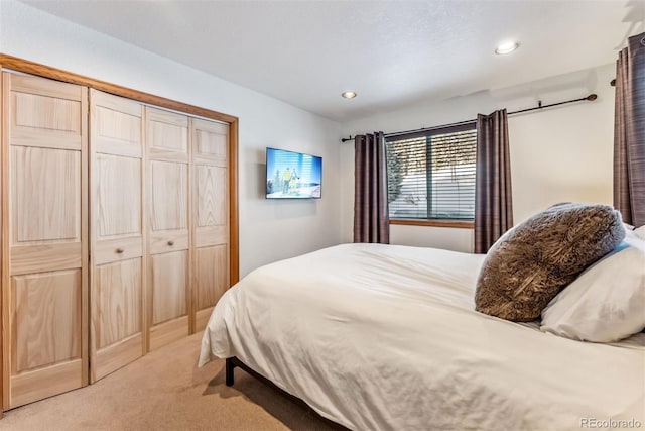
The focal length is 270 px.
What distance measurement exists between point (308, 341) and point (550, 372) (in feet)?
3.05

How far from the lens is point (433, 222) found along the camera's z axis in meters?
3.39

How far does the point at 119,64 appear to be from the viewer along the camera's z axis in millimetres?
2031

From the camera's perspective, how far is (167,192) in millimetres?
2357

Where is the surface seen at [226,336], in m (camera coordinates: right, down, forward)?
(-0.61, 0.76, 1.72)

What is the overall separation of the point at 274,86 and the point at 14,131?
2007 mm

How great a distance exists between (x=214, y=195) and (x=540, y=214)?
253cm

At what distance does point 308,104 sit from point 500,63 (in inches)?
78.8

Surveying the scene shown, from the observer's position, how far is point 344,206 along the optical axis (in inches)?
167

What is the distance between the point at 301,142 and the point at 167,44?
5.85 ft

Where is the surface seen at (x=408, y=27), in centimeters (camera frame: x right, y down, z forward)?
(59, -129, 188)

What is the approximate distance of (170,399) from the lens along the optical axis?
5.62 ft

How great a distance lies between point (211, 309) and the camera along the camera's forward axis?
8.98 feet

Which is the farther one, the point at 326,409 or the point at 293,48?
the point at 293,48

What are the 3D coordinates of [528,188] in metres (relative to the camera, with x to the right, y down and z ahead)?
(2.13, -0.28, 2.82)

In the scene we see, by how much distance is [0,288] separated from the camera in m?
1.56

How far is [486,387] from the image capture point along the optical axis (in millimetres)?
903

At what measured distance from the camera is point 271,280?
1660 millimetres

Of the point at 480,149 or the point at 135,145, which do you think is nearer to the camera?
the point at 135,145

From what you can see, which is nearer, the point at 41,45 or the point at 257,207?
the point at 41,45

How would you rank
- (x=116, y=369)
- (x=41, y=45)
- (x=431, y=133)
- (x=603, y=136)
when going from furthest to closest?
1. (x=431, y=133)
2. (x=603, y=136)
3. (x=116, y=369)
4. (x=41, y=45)

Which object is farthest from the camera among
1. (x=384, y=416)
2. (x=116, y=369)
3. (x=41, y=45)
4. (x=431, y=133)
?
(x=431, y=133)

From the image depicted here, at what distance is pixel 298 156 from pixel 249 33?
157 cm
